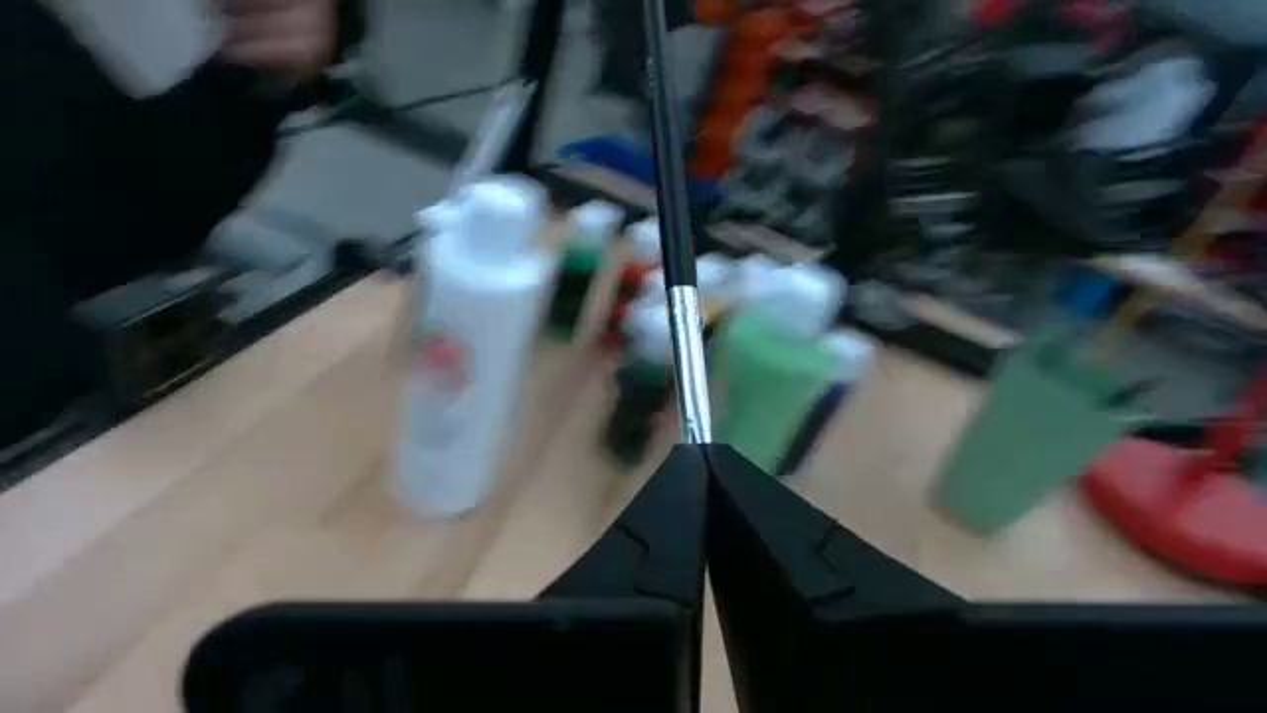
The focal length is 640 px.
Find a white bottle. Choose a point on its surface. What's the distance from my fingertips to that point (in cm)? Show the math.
Where the fingertips would meet: at (698, 470), depth ≈ 10.9 cm
White bottle: at (482, 264), depth ≈ 24.7 cm
Ahead = object depth - fingertip depth = 24.7 - 10.9 = 13.8 cm
Right of the fingertips ≈ -7.0 cm
Down from the fingertips ≈ -5.6 cm
Distance = √(ahead² + right² + down²) = √(13.8² + (-7.0)² + (-5.6)²) = 16.5 cm
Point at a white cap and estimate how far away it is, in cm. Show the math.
Position in the image: (856, 345)
Edges: (841, 329), (862, 374)
Span in pixels = √((862 - 841)² + (374 - 329)²) = 50 px
Actual span ≈ 3.0 cm
Depth = focal length · actual span / span in pixels = 640 · 3.0 / 50 = 38.4 cm
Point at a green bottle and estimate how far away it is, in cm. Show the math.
Position in the image: (777, 367)
Edges: (724, 331), (826, 387)
Span in pixels = √((826 - 724)² + (387 - 331)²) = 116 px
Actual span ≈ 5.1 cm
Depth = focal length · actual span / span in pixels = 640 · 5.1 / 116 = 28.1 cm
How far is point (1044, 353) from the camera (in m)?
0.440
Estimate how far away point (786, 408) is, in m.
0.282
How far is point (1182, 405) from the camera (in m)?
3.042
